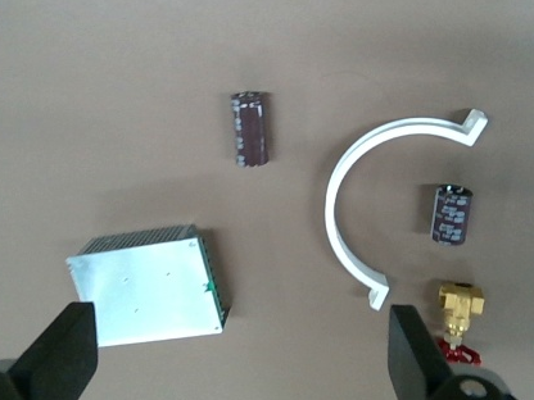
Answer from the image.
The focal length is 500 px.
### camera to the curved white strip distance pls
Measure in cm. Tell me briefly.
It's roughly 40.8 cm from the lens.

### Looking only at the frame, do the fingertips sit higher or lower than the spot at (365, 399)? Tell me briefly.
In the frame, the fingertips appear higher than the spot at (365, 399).

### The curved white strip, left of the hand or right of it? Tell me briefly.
I'm going with right.

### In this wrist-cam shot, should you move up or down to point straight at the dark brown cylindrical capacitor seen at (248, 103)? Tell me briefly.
Up, in the image.

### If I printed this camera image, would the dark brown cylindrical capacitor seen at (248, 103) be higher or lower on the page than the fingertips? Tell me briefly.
In the camera image, the dark brown cylindrical capacitor seen at (248, 103) appears higher than the fingertips.

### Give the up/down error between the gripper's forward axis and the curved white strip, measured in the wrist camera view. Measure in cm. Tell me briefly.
Target offset 5.0 cm up.

